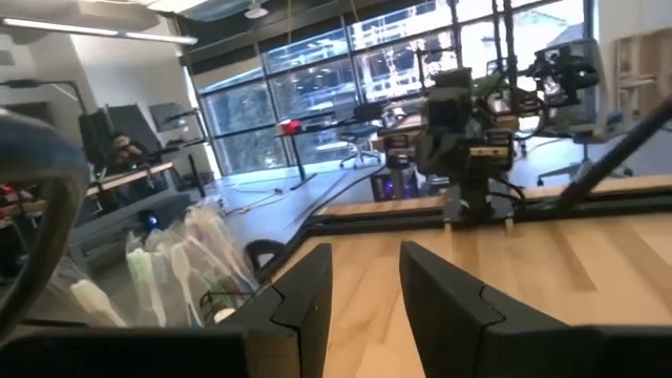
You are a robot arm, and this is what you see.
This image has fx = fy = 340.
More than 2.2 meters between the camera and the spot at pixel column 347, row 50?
yes
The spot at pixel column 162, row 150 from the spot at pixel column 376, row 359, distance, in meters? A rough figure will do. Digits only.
4.0
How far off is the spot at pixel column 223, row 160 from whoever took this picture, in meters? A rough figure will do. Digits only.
5.4
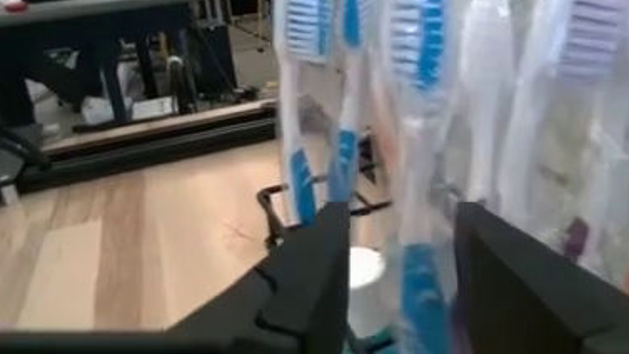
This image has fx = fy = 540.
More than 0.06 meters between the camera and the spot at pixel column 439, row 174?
yes
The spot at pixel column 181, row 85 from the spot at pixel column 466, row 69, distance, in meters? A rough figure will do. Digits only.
1.5
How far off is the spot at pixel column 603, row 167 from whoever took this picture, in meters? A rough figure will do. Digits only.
0.1
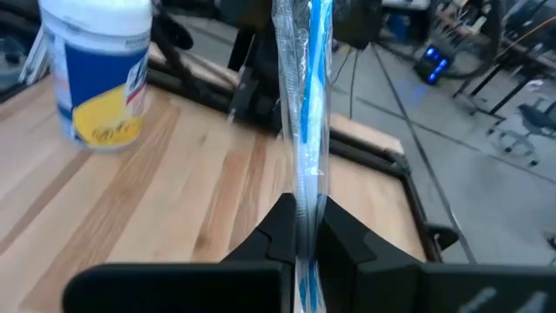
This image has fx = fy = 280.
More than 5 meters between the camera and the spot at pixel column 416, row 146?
no
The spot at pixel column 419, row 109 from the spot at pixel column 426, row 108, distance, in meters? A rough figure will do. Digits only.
0.2
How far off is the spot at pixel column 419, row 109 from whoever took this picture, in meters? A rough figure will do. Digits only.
3.6
